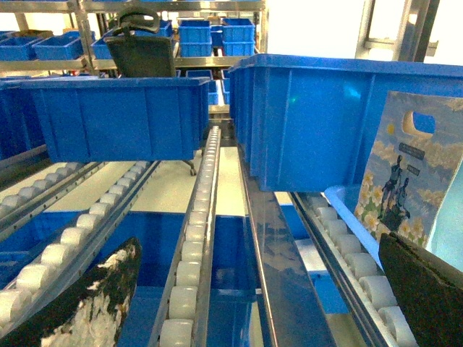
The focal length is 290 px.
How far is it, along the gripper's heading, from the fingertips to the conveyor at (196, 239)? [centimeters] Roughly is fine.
19
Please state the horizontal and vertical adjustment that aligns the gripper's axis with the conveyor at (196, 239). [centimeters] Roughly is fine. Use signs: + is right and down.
-6, 16
